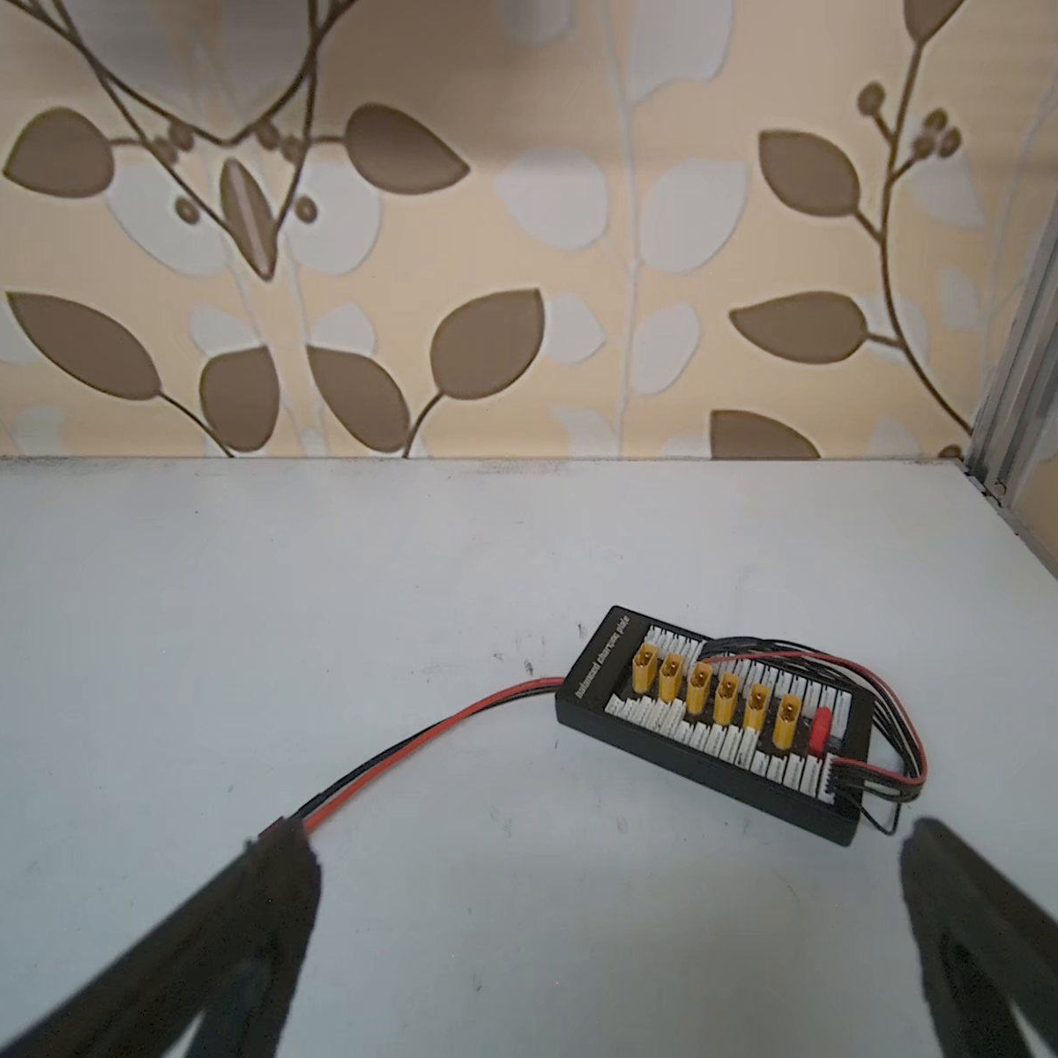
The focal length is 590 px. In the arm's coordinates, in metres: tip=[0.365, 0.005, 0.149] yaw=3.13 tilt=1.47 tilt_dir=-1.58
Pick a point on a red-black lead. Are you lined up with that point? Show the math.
Red-black lead: pixel (420, 746)
Where the gripper would land if lowered vertically: below the picture
Offset right in the picture: about -0.086 m
Offset up in the picture: about 0.128 m
Picture right, in the arm's axes = (cos(yaw), sin(yaw)) = (cos(3.13), sin(3.13)) = (-1.000, 0.012)
Picture up, in the arm's axes = (-sin(yaw), cos(yaw)) = (-0.012, -1.000)
Move = offset right * picture right + offset up * picture up = -0.086 * (-1.000, 0.012) + 0.128 * (-0.012, -1.000) = (0.084, -0.129) m
Goal = tip + move = (0.365, 0.005) + (0.084, -0.129) = (0.449, -0.124) m
Length of the move = sqrt(0.084^2 + (-0.129)^2) = 0.154 m
Lined up (within 0.02 m)? 0.154 >= 0.02, so no
